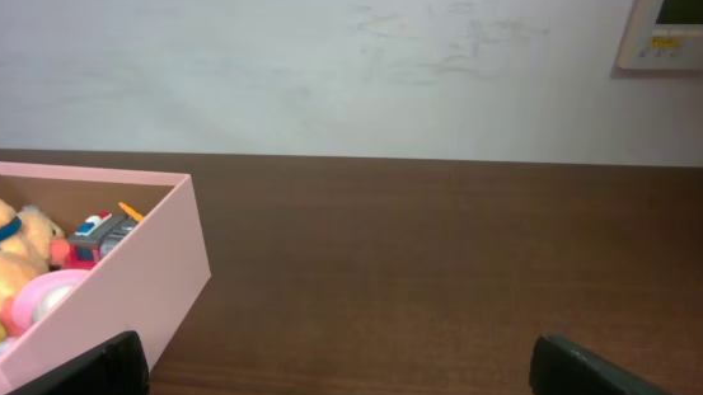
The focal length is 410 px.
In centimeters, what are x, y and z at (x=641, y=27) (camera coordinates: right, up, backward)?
(35.7, 21.0, -51.4)

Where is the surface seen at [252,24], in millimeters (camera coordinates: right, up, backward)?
(-130, 227, -540)

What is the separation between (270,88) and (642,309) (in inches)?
19.50

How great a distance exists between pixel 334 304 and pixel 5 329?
232mm

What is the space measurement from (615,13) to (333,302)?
0.497m

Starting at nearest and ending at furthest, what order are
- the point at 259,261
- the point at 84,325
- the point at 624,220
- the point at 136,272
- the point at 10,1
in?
the point at 84,325
the point at 136,272
the point at 259,261
the point at 624,220
the point at 10,1

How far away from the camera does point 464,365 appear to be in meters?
0.296

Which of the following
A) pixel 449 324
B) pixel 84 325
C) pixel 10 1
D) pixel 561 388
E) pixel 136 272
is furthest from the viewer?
pixel 10 1

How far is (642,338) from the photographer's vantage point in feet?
1.058

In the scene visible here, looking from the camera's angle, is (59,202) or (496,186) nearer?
(59,202)

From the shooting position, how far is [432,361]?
0.981 feet

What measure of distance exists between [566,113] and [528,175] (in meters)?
0.102

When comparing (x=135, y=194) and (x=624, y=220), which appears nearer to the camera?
(x=135, y=194)

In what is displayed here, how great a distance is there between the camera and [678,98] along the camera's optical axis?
56.3 cm

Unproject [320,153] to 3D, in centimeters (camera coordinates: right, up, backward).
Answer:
(-4.7, 6.7, -62.4)

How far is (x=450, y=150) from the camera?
0.615 meters

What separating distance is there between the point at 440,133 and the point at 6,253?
1.673 feet

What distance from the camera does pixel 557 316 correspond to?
34.1cm

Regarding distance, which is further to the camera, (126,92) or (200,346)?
(126,92)

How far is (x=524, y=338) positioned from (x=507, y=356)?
25mm

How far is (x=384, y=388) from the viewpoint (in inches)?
10.98

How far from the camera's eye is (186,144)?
62.3 cm

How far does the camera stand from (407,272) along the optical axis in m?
0.387
